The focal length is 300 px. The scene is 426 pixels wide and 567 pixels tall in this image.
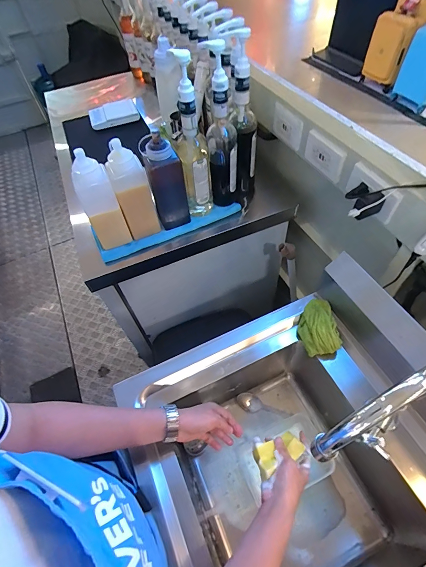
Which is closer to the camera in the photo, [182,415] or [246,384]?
[182,415]

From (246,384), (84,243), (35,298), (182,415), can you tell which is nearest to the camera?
(182,415)

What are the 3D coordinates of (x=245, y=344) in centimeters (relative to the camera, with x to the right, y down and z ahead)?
(6.7, 12.5, 61.6)

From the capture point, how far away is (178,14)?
35.55 inches

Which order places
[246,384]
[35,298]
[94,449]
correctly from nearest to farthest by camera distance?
[94,449]
[246,384]
[35,298]

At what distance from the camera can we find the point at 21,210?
2202mm

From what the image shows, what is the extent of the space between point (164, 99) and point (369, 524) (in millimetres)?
1258

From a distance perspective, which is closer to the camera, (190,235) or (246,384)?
(246,384)

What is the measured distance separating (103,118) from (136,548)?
49.83 inches

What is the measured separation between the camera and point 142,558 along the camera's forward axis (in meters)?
0.311

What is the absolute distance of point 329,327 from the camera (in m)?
0.574

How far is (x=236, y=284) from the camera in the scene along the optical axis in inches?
41.60

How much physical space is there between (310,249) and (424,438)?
0.741 metres

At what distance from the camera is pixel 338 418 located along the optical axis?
0.647m

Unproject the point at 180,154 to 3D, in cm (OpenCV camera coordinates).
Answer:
(-8.0, -31.5, 73.4)

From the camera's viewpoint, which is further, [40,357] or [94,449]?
[40,357]

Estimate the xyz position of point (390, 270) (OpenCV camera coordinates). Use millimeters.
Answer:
(383, -28, 653)

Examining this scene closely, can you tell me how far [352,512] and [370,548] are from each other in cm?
5.6

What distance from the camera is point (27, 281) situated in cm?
179.3

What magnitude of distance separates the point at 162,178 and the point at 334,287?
1.548 feet

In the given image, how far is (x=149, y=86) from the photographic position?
57.76 inches

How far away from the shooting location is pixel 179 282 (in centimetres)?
91.7

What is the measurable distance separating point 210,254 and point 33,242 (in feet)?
5.409
